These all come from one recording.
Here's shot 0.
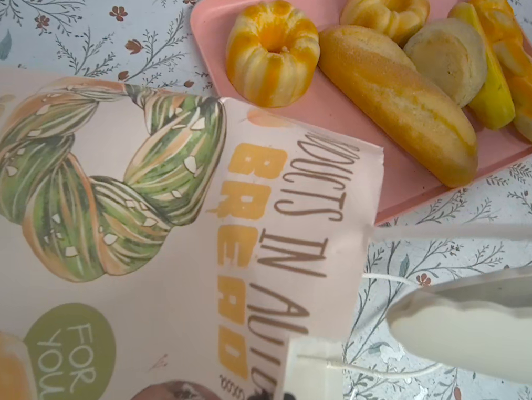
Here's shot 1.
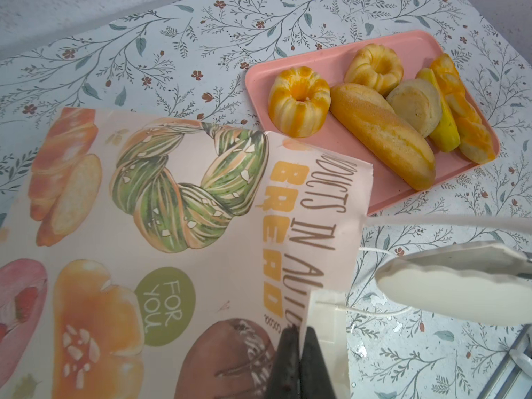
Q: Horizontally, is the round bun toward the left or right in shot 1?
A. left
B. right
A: B.
